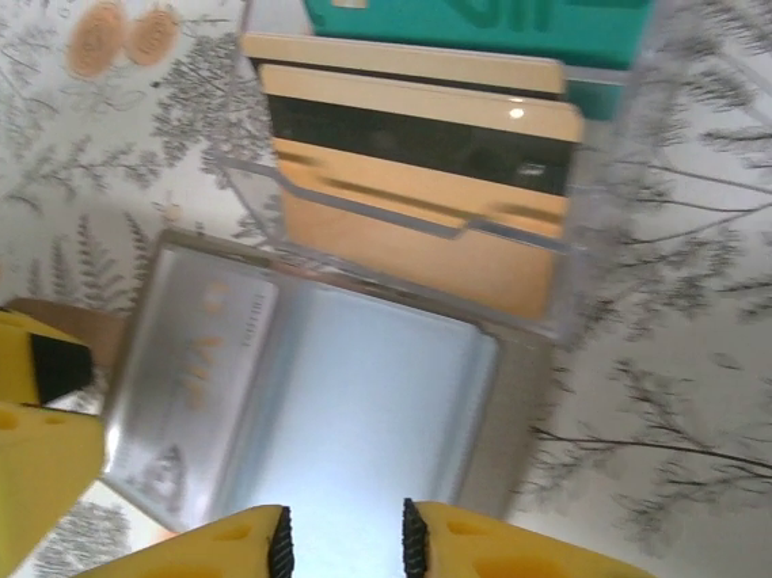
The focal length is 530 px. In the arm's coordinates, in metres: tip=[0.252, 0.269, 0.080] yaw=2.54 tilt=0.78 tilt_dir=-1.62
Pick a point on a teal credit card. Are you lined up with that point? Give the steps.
Teal credit card: pixel (474, 21)
Spot straight below the gripper: (446, 492)
Gap right in the image ≈ 0.023 m
Gap up in the image ≈ 0.113 m
Image right, in the arm's axes = (cos(yaw), sin(yaw)) = (cos(2.54), sin(2.54)) = (-0.824, 0.566)
Image up, in the arm's axes = (-sin(yaw), cos(yaw)) = (-0.566, -0.824)
Move = gap right * image right + gap up * image up = 0.023 * (-0.824, 0.566) + 0.113 * (-0.566, -0.824) = (-0.083, -0.080) m
Target = tip + move = (0.252, 0.269) + (-0.083, -0.080) = (0.169, 0.189) m
Distance to move = sqrt((-0.083)^2 + (-0.080)^2) = 0.115 m
Lined up (within 0.02 m)? 0.115 >= 0.02, so no
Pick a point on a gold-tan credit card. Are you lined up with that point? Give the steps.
Gold-tan credit card: pixel (419, 122)
Spot straight below the gripper: (446, 492)
Gap right in the image ≈ 0.009 m, after correcting for the viewing angle (in raw pixels, the point is left of the landing spot)
Gap up in the image ≈ 0.087 m
Image right, in the arm's axes = (cos(yaw), sin(yaw)) = (cos(2.54), sin(2.54)) = (-0.824, 0.566)
Image up, in the arm's axes = (-sin(yaw), cos(yaw)) = (-0.566, -0.824)
Move = gap right * image right + gap up * image up = 0.009 * (-0.824, 0.566) + 0.087 * (-0.566, -0.824) = (-0.057, -0.067) m
Target = tip + move = (0.252, 0.269) + (-0.057, -0.067) = (0.195, 0.202) m
Distance to move = sqrt((-0.057)^2 + (-0.067)^2) = 0.088 m
Lined up (within 0.02 m)? 0.088 >= 0.02, so no
